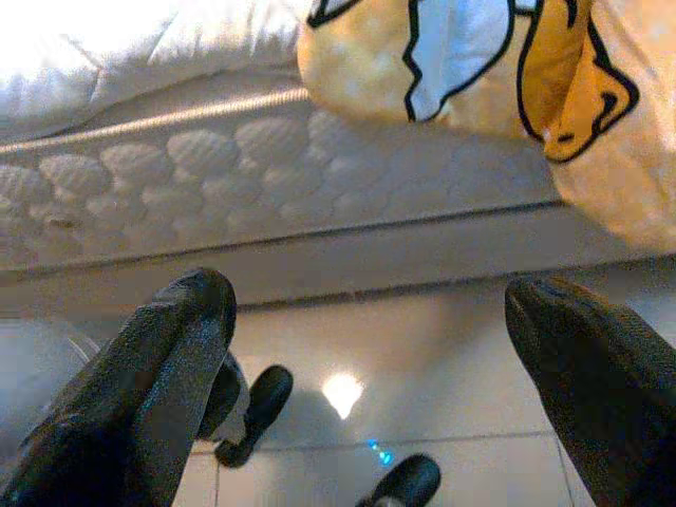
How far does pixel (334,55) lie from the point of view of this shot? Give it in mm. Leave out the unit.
272
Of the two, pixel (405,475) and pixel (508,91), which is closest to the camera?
pixel (508,91)
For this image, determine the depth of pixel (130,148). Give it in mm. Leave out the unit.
378
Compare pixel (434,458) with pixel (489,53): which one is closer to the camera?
pixel (489,53)
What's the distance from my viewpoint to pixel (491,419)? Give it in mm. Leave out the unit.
643
